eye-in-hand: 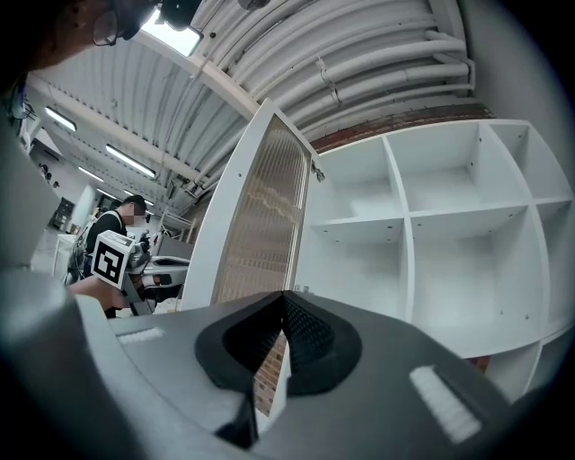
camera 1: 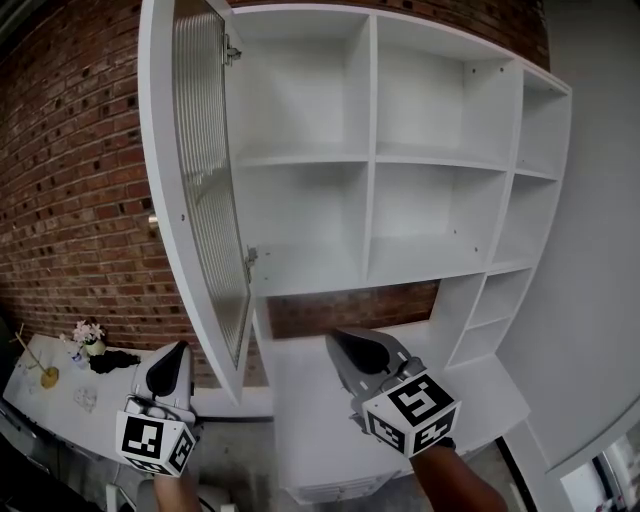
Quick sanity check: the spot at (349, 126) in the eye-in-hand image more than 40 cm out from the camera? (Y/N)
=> Y.
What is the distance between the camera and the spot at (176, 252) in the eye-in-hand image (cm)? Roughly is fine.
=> Approximately 166 cm.
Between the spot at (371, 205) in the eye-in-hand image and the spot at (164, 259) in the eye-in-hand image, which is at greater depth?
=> The spot at (371, 205) in the eye-in-hand image.
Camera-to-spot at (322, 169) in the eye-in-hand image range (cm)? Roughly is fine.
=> Approximately 52 cm.
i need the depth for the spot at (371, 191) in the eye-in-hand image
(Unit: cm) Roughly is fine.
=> Approximately 51 cm.
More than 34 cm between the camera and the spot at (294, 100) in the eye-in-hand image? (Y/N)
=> Y.
